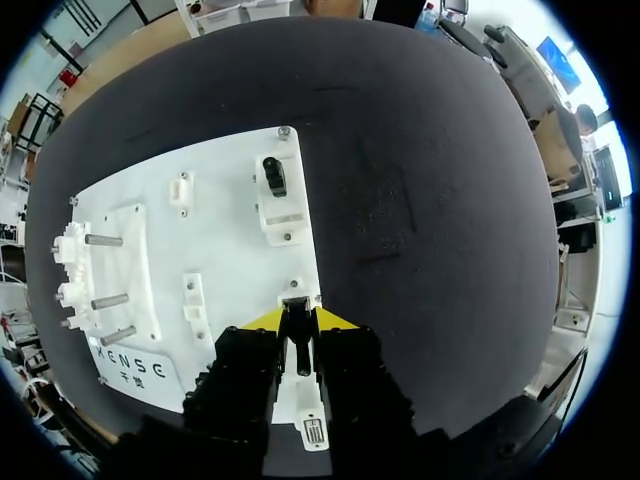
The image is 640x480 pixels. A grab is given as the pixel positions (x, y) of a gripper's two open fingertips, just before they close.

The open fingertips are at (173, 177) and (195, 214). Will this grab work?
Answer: Yes

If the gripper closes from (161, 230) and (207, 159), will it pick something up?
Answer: Yes

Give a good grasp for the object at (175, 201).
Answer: [[166, 194], [201, 189]]

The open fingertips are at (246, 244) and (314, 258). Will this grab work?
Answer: No

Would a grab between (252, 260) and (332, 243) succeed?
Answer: No

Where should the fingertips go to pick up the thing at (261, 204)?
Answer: [[240, 191], [319, 188]]

